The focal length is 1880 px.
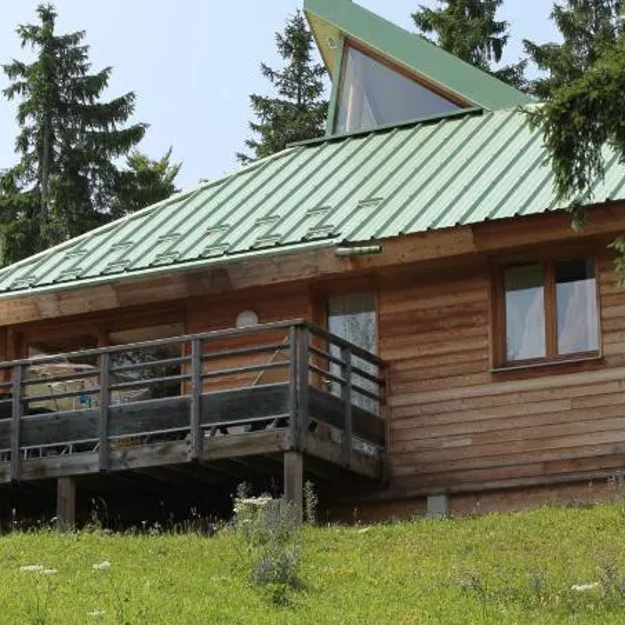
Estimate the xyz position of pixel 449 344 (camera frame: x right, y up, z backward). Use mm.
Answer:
(1647, -382, -22628)

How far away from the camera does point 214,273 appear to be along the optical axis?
2349cm

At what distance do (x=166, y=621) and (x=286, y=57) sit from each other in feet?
110

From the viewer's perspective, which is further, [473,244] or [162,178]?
[162,178]

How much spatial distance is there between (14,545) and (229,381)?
5635 mm

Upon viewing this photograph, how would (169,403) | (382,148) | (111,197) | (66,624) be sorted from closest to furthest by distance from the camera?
(66,624) → (169,403) → (382,148) → (111,197)

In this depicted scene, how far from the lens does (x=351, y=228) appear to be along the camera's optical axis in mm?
22818

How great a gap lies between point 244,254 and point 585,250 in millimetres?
4112

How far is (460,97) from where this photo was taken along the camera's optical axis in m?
26.4

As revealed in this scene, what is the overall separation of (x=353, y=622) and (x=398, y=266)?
30.4 feet

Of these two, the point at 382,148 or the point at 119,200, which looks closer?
the point at 382,148

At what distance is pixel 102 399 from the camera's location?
21.8 meters

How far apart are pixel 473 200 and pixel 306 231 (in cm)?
215

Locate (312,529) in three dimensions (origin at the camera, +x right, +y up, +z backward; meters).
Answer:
(0.00, -2.22, -19.26)

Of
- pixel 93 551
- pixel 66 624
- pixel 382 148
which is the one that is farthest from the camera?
pixel 382 148

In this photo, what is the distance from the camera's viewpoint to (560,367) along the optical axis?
71.7ft

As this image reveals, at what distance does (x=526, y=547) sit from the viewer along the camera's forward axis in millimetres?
17877

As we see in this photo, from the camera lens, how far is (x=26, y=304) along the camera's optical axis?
965 inches

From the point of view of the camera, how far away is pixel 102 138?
136ft

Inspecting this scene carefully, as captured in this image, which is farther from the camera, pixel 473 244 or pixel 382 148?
pixel 382 148

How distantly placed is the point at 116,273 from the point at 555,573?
9169mm

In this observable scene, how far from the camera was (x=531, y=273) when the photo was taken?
2260 centimetres

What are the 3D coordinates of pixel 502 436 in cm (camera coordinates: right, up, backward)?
(222, -145, -2194)
